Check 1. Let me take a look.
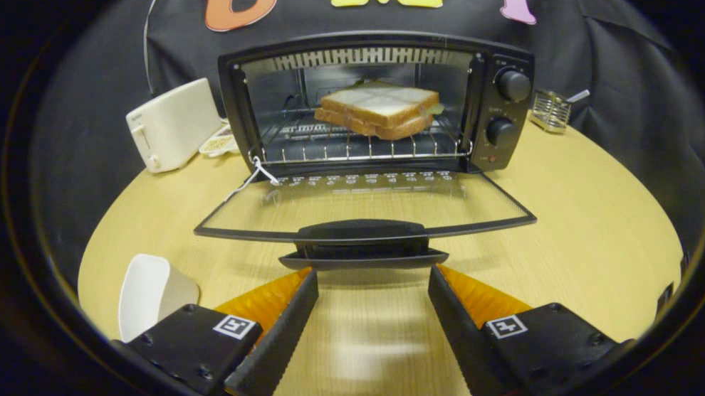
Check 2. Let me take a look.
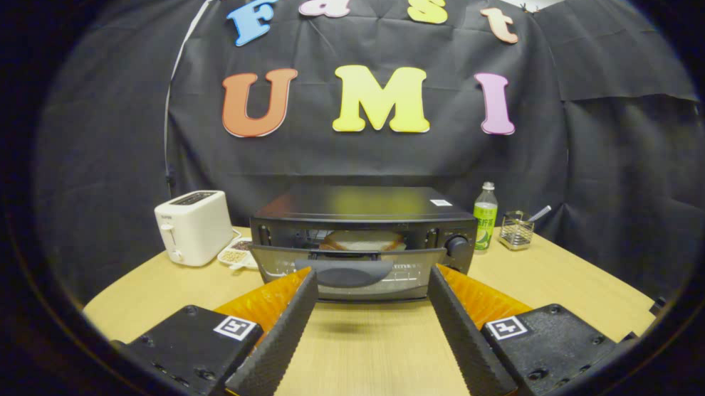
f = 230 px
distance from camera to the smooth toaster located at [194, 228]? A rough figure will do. 40cm.
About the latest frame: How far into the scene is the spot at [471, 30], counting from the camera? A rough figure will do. 67cm.
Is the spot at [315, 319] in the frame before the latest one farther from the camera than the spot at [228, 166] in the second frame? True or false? False.
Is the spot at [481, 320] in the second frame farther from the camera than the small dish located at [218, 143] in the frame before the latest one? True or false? False.
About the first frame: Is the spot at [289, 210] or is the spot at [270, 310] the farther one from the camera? The spot at [289, 210].
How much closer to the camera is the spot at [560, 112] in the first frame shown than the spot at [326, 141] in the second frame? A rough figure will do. 46cm.
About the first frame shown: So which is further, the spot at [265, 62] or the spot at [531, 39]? The spot at [531, 39].
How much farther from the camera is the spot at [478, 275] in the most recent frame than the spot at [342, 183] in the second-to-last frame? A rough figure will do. 13cm.
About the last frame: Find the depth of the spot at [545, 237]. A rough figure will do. 81cm.
